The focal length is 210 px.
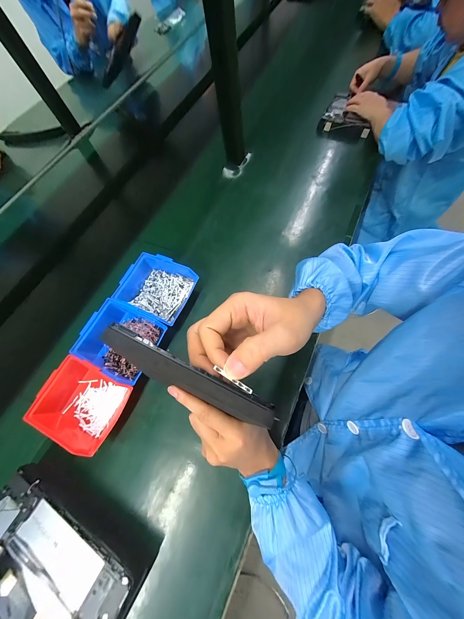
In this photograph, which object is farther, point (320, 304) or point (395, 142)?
point (395, 142)

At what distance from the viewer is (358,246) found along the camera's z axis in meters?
0.358

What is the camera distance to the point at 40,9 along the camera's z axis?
2.869 ft

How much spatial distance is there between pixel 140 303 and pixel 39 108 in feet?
2.836

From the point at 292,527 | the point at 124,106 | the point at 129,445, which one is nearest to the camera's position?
the point at 292,527

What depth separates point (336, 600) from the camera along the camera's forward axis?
222mm

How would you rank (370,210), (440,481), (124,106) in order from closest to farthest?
(440,481) → (370,210) → (124,106)

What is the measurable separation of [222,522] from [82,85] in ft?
5.601

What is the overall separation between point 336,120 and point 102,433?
3.152 ft

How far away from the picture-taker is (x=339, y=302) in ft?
0.855

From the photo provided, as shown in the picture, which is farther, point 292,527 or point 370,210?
point 370,210

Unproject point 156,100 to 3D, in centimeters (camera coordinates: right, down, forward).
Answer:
(-38.7, -107.2, 106.7)

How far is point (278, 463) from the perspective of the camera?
0.888ft

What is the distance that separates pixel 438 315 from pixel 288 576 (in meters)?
0.344

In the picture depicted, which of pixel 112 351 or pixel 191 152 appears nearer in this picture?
pixel 112 351

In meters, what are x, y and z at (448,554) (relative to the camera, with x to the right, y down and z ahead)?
(0.172, 0.194, 0.166)

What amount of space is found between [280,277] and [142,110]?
50.75 inches

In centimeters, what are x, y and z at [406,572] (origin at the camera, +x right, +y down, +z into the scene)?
(15.9, 24.0, 19.0)

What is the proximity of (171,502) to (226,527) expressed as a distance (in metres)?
0.093

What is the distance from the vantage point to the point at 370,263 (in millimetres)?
314

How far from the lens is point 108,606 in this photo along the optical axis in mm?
258

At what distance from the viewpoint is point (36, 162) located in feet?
2.978

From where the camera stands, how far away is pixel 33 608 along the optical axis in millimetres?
266
